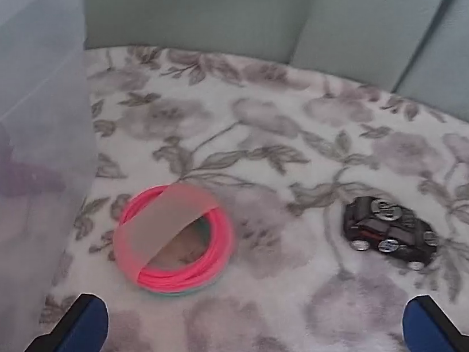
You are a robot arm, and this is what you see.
Would the robot find the black toy car too wide for its fingers, which open to 60 mm?

Nope.

With the wrist camera held in place, toward which side should the black toy car be moved to centre it horizontally in the image?

Left.

